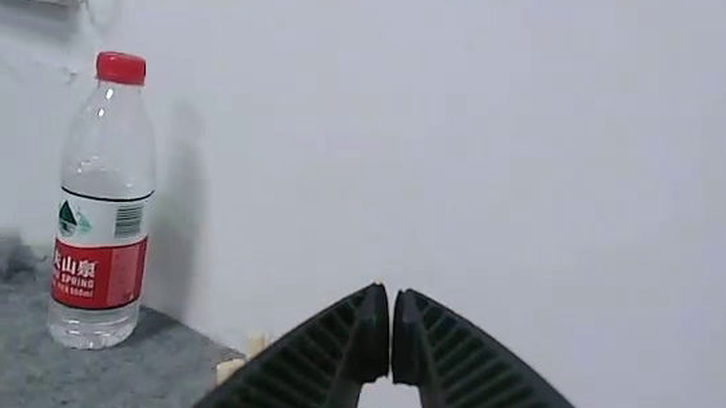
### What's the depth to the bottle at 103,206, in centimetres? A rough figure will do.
Looks like 45 cm.

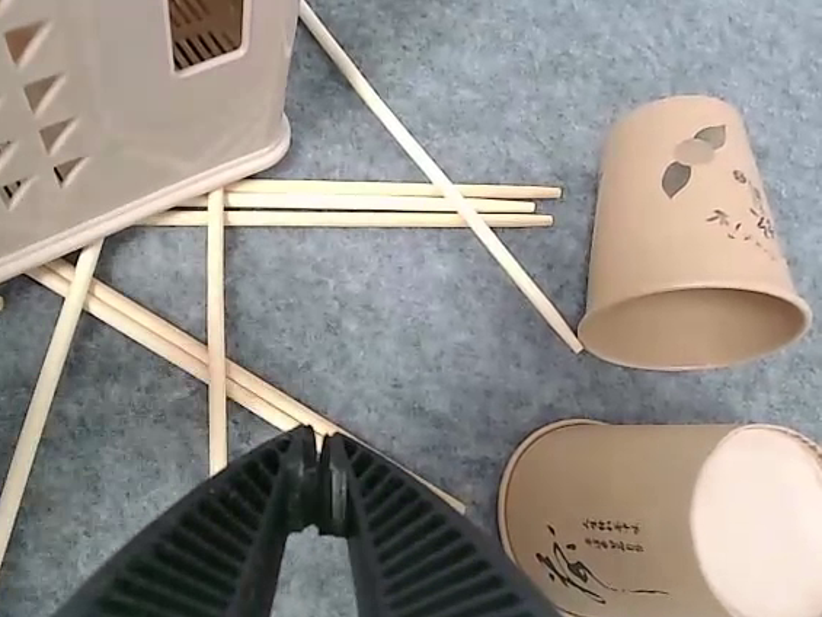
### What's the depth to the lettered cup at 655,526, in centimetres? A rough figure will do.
Looks like 17 cm.

